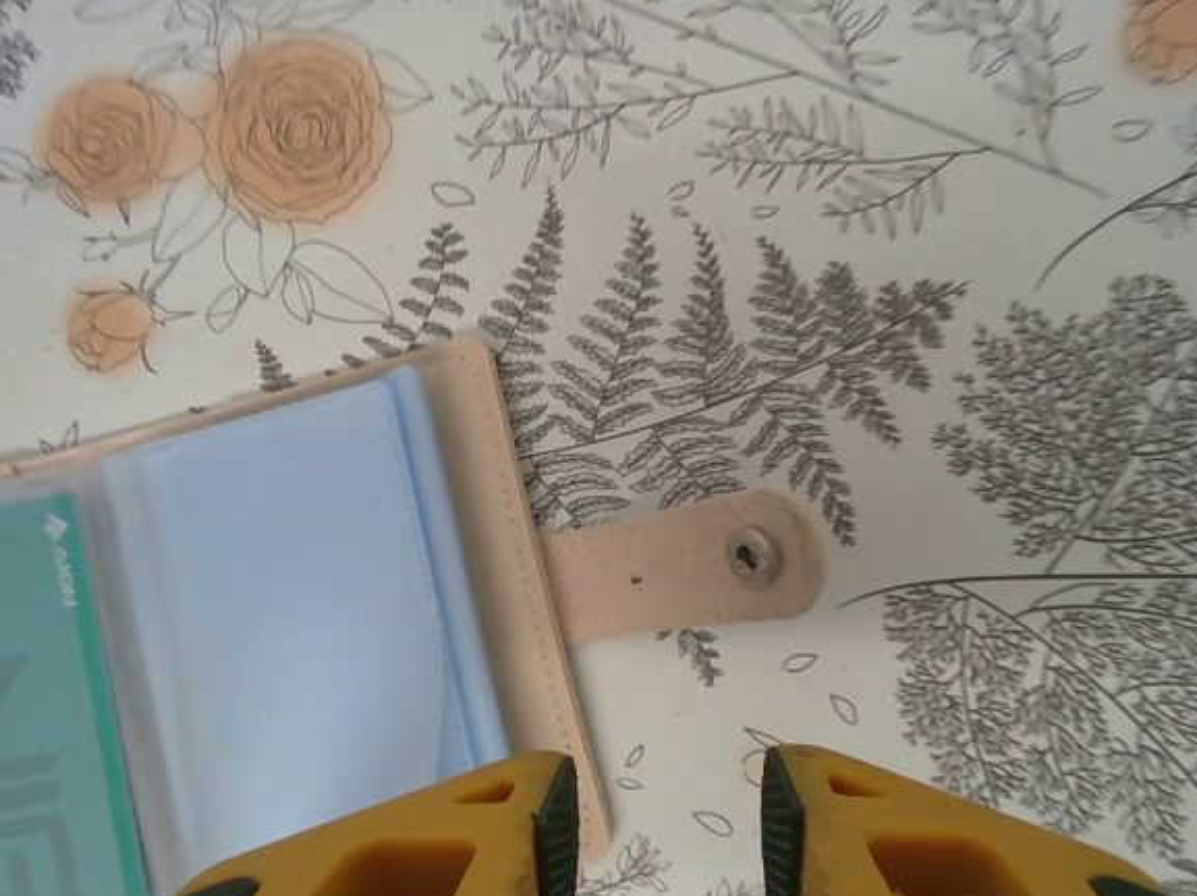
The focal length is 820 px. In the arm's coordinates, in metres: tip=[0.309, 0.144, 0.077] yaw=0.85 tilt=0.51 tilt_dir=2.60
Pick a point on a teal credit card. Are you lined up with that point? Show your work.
Teal credit card: at (71, 857)
Where the gripper would land: (704, 680)
Error right in the picture: about -0.126 m
Error up in the picture: about -0.036 m
Picture right, in the arm's axes = (cos(yaw), sin(yaw)) = (cos(0.85), sin(0.85)) = (0.660, 0.751)
Picture up, in the arm's axes = (-sin(yaw), cos(yaw)) = (-0.751, 0.660)
Move = error right * picture right + error up * picture up = -0.126 * (0.660, 0.751) + (-0.036) * (-0.751, 0.660) = (-0.056, -0.118) m
New position = tip + move = (0.309, 0.144) + (-0.056, -0.118) = (0.253, 0.026) m
Length of the move = sqrt((-0.056)^2 + (-0.118)^2) = 0.131 m
Lined up (within 0.02 m)? 0.131 >= 0.02, so no
